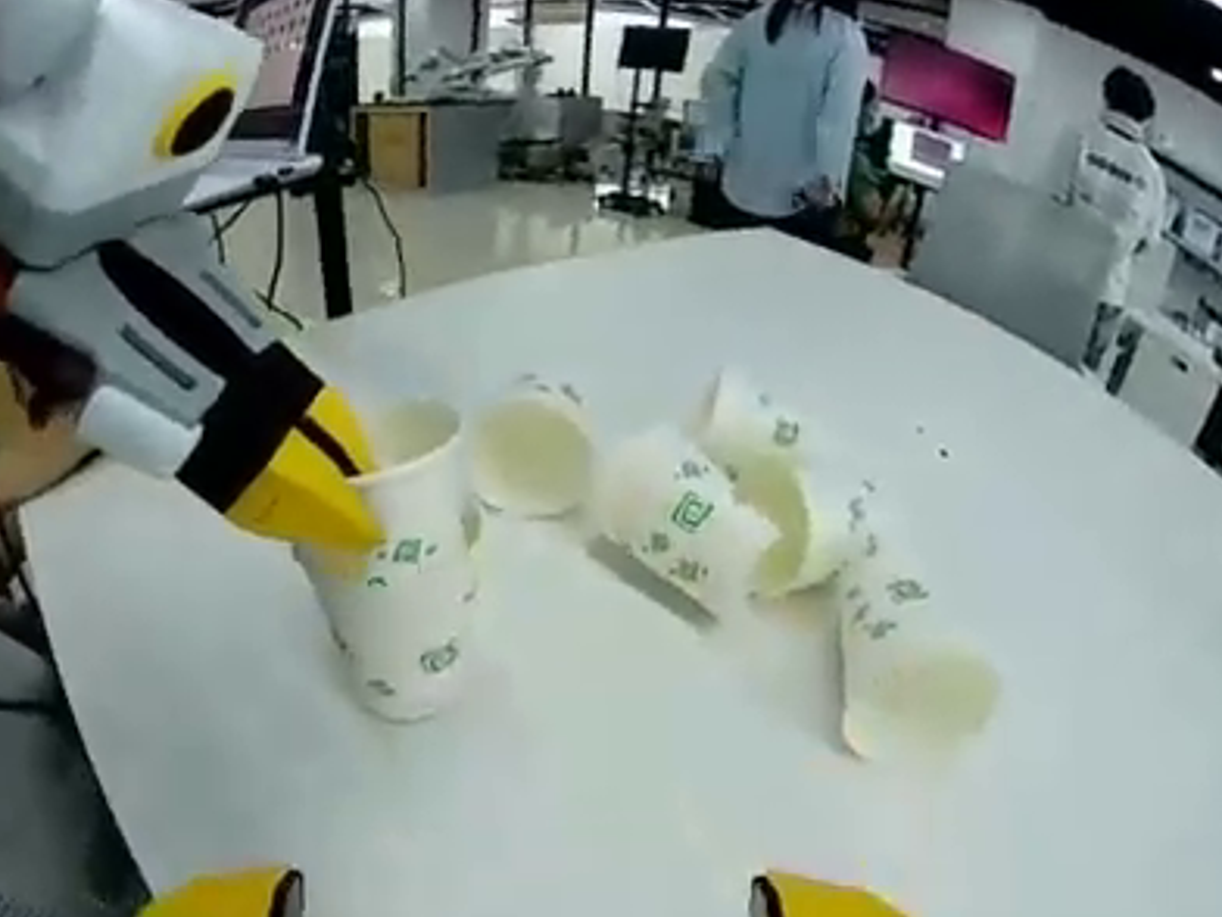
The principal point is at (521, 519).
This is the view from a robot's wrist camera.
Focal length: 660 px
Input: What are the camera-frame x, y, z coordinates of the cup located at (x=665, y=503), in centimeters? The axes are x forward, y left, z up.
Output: (30.7, -6.8, 2.6)
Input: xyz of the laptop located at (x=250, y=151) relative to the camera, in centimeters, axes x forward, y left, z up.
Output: (58.9, 30.6, 45.9)
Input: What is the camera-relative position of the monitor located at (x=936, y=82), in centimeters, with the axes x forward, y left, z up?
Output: (168.2, -164.1, 188.6)
